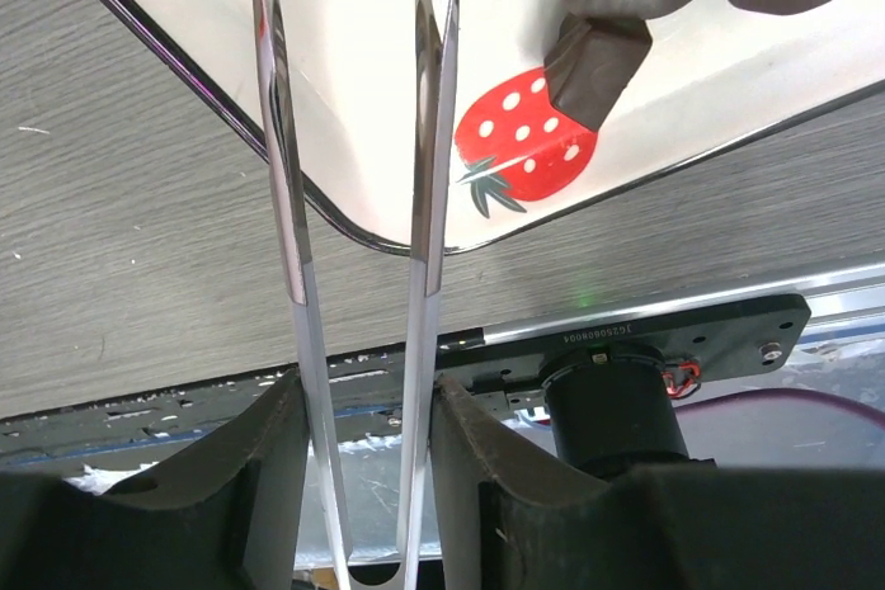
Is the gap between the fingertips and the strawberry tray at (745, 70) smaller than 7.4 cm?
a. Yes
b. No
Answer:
b
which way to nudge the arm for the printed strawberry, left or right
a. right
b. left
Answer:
a
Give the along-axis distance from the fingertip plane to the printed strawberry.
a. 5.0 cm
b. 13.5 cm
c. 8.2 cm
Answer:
c
